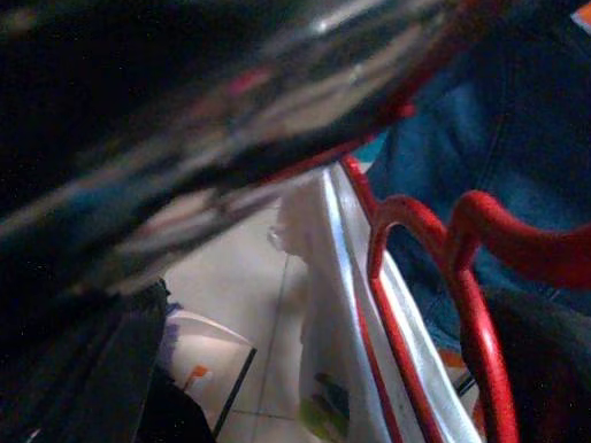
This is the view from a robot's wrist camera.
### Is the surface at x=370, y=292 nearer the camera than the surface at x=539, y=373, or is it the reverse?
the surface at x=539, y=373

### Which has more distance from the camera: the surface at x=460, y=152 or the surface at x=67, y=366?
the surface at x=460, y=152

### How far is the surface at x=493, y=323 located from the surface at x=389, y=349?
around 8.8 cm

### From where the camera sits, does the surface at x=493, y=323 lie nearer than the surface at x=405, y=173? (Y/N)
Y

